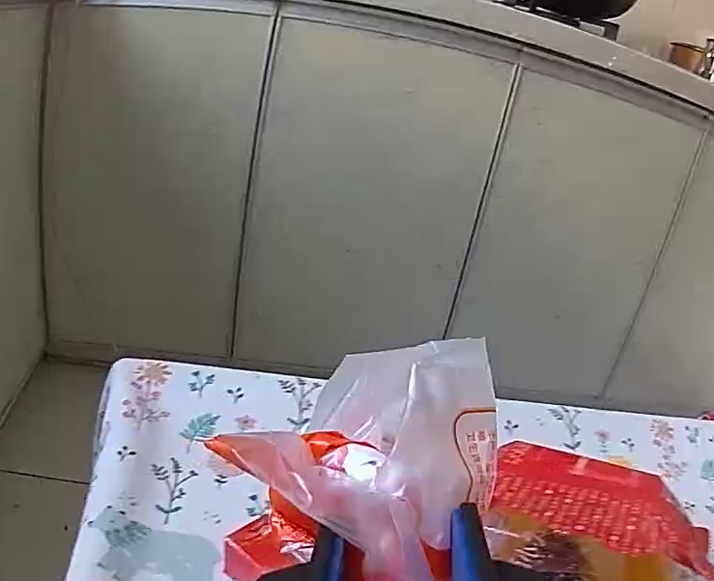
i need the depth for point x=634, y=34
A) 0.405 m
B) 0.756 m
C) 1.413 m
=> C
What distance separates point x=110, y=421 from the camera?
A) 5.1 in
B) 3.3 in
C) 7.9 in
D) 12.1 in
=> D
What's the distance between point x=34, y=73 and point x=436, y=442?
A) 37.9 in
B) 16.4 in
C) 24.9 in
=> A
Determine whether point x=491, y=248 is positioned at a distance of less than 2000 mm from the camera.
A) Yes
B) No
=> A
